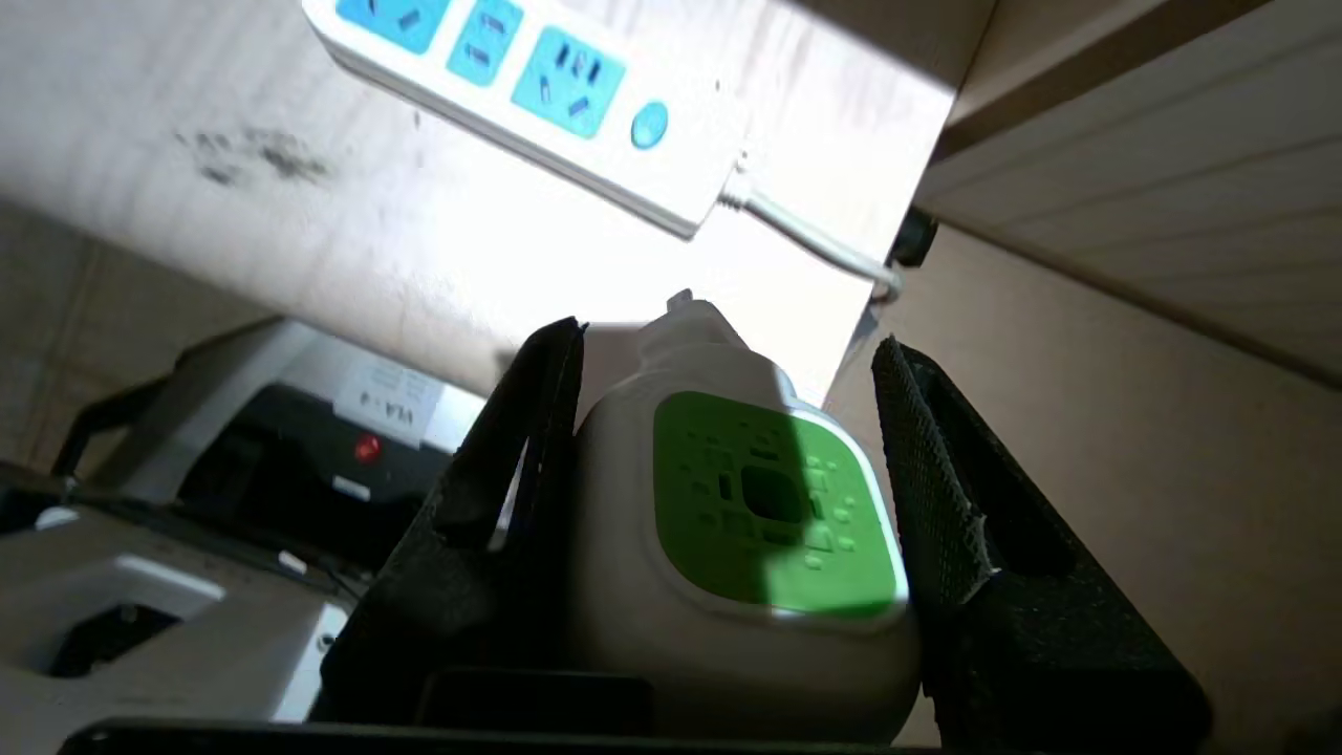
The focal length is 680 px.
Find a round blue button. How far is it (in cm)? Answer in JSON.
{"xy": [650, 122], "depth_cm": 25.8}
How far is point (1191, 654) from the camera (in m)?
1.293
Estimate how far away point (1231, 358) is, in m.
1.269
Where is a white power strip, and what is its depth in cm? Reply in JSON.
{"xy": [505, 64], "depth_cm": 24.9}
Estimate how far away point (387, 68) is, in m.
0.246
